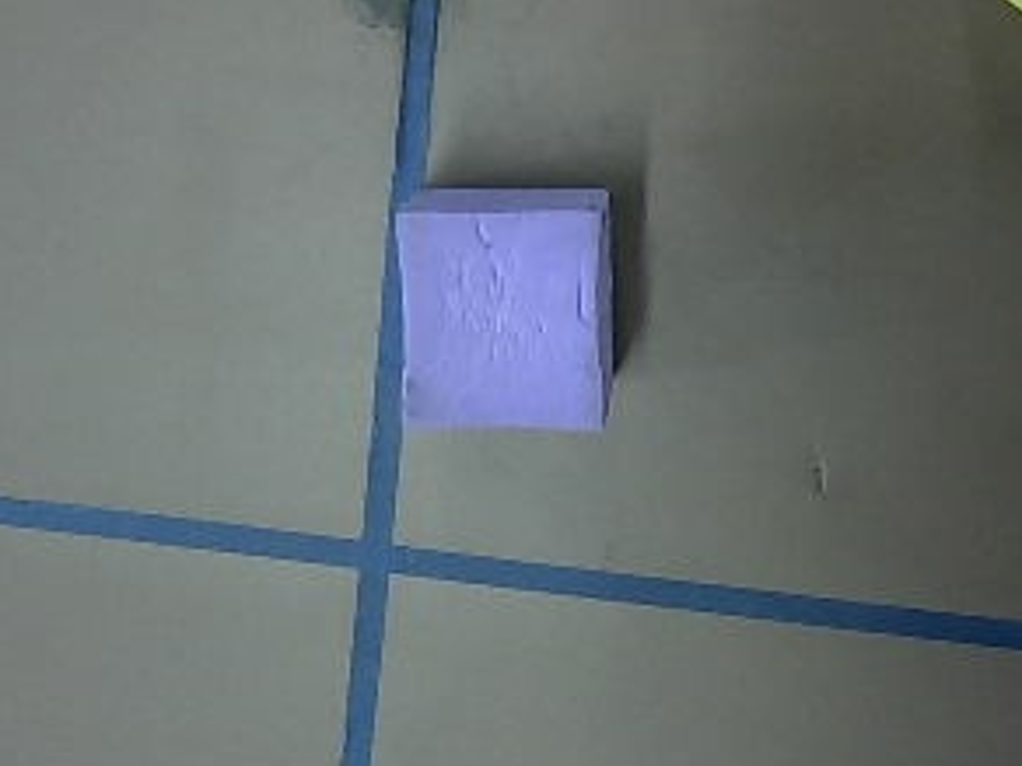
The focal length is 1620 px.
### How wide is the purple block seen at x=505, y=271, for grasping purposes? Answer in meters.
0.06m

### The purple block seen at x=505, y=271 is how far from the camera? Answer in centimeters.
44cm

